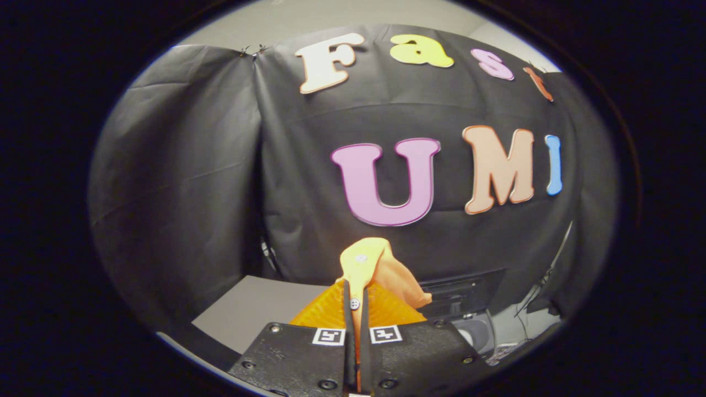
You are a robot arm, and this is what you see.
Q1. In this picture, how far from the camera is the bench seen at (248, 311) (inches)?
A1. 12.0 inches

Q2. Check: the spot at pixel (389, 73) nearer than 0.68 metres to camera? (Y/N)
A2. Y

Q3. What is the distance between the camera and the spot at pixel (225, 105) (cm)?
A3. 42.1 centimetres

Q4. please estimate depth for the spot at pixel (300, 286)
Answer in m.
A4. 0.415 metres

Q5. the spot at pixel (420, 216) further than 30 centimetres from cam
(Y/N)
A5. Y

